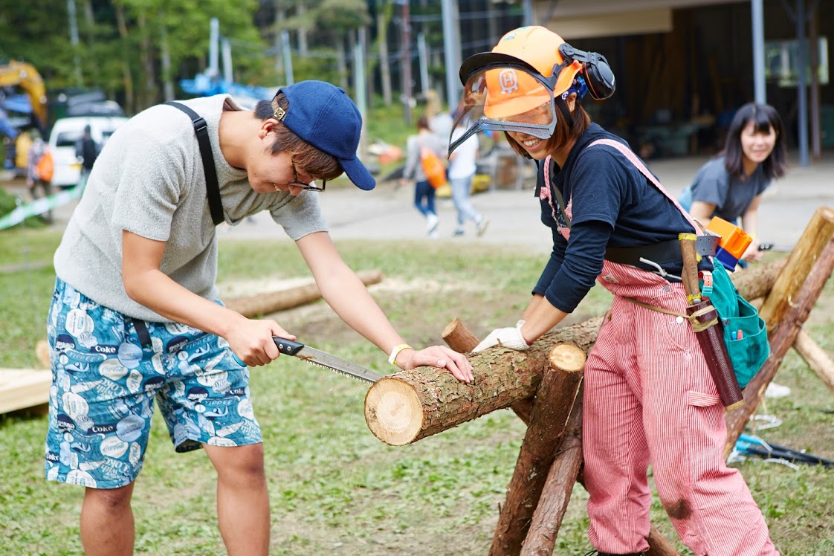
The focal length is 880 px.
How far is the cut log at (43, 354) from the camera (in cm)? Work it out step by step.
Opposite edges: (42, 339), (45, 368)
Real size ≈ 21.1 cm
Size in pixels = sqrt((45 - 42)^2 + (368 - 339)^2) = 29 px
Distance from the camera = focal length * real size / size in pixels = 880 * 21.1 / 29 = 640.3 cm
